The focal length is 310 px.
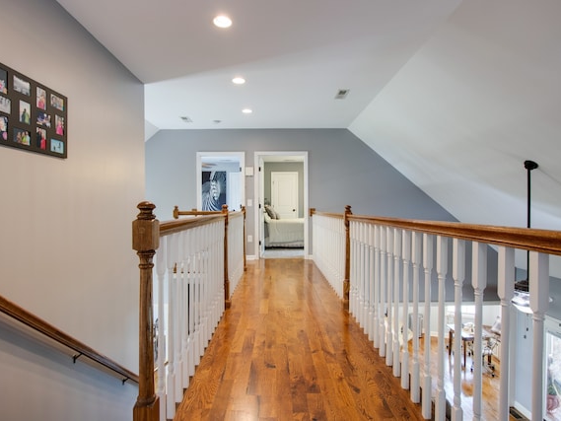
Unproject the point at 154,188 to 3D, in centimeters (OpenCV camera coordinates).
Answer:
(-236, -40, 576)

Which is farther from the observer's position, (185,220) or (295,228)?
(295,228)

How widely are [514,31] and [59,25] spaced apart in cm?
312

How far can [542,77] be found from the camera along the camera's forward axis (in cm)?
223

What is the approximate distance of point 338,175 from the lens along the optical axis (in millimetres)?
5760

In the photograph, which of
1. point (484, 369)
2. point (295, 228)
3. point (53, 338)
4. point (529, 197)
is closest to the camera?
point (53, 338)

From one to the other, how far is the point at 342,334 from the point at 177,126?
182 inches

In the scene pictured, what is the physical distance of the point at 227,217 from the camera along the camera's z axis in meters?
2.83

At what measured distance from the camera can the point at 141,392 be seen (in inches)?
44.6

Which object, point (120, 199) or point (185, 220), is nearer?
point (185, 220)

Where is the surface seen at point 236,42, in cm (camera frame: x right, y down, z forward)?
(-38, -143, 264)

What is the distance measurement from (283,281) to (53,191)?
270 cm

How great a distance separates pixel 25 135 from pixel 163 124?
366cm

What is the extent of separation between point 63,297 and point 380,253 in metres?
2.19

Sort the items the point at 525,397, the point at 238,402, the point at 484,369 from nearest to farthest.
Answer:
the point at 238,402, the point at 525,397, the point at 484,369

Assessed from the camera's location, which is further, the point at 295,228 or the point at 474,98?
the point at 295,228

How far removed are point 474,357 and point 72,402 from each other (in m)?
2.45

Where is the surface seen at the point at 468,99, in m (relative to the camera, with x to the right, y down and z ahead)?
(1.80, -1.06, 2.94)

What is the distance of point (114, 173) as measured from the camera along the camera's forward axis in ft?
9.46

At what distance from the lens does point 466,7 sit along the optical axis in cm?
211

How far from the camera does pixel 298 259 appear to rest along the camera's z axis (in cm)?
569

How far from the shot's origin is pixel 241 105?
14.3 feet

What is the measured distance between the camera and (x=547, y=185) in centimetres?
332
